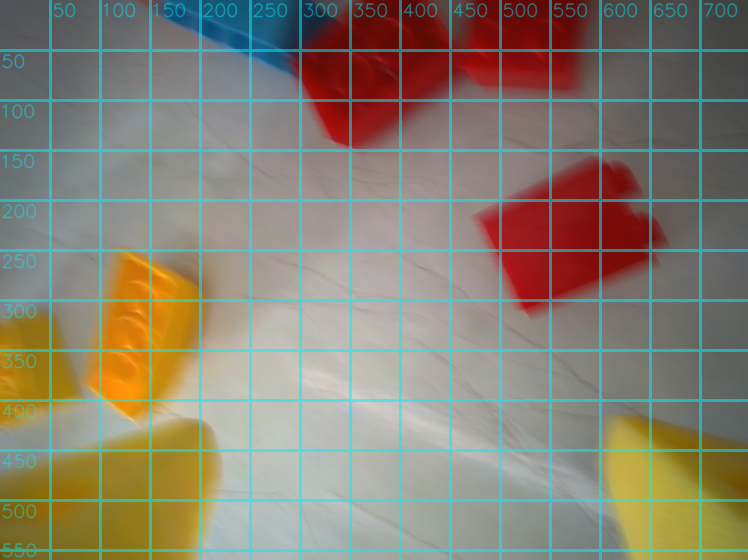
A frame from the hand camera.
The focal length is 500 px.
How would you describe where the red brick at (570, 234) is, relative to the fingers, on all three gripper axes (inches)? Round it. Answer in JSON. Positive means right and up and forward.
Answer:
{"right_in": 2, "up_in": 1, "forward_in": 2}
